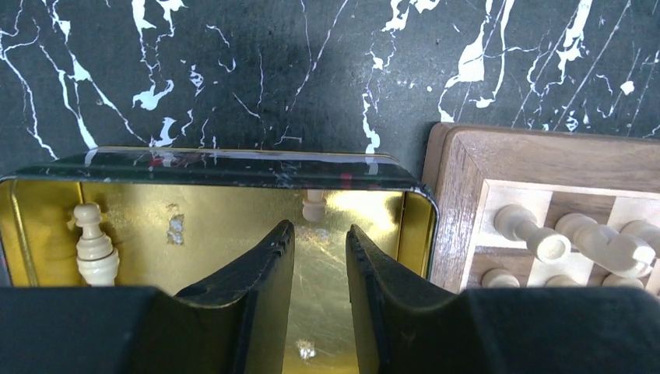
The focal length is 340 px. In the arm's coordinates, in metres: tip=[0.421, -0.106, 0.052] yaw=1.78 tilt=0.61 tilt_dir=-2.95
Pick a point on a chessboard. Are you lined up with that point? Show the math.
Chessboard: pixel (559, 174)
Going straight down, the gripper lands at: (318, 221)
Offset right in the image ~ 0.109 m
Offset up in the image ~ 0.024 m
Image right, in the arm's axes = (cos(yaw), sin(yaw)) = (cos(1.78), sin(1.78)) = (-0.208, 0.978)
Image up, in the arm's axes = (-sin(yaw), cos(yaw)) = (-0.978, -0.208)
Move = offset right * image right + offset up * image up = 0.109 * (-0.208, 0.978) + 0.024 * (-0.978, -0.208) = (-0.046, 0.102) m
Target = tip + move = (0.421, -0.106) + (-0.046, 0.102) = (0.375, -0.004) m
Length of the move = sqrt((-0.046)**2 + 0.102**2) = 0.112 m
Lined up (within 0.02 m)? 0.112 >= 0.02, so no
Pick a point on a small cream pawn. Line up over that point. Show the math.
Small cream pawn: pixel (97, 259)
Going straight down, the gripper lands at: (318, 221)
Offset right in the image ~ -0.112 m
Offset up in the image ~ -0.022 m
Image right, in the arm's axes = (cos(yaw), sin(yaw)) = (cos(1.78), sin(1.78)) = (-0.208, 0.978)
Image up, in the arm's axes = (-sin(yaw), cos(yaw)) = (-0.978, -0.208)
Move = offset right * image right + offset up * image up = -0.112 * (-0.208, 0.978) + (-0.022) * (-0.978, -0.208) = (0.045, -0.105) m
Target = tip + move = (0.421, -0.106) + (0.045, -0.105) = (0.466, -0.211) m
Length of the move = sqrt(0.045**2 + (-0.105)**2) = 0.114 m
Already lined up (within 0.02 m)? 0.114 >= 0.02, so no
